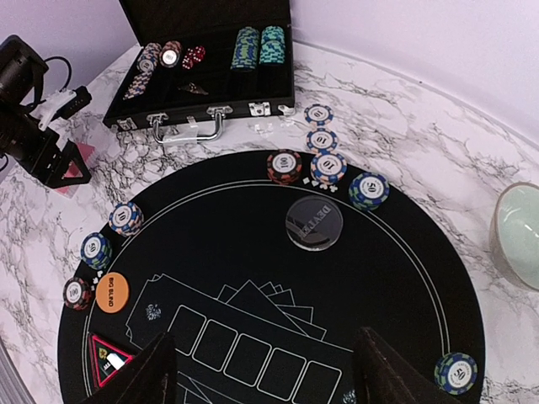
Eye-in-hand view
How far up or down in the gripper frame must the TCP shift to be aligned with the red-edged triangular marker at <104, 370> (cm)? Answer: 19cm down
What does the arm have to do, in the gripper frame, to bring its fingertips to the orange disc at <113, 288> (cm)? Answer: 17cm left, then 13cm down, then 16cm forward
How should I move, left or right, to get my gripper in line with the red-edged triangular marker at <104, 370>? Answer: left
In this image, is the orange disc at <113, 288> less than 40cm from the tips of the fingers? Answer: yep
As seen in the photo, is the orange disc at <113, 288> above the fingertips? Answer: yep
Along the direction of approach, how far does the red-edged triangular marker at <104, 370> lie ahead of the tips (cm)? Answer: approximately 8cm
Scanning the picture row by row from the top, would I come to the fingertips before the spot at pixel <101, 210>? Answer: nope
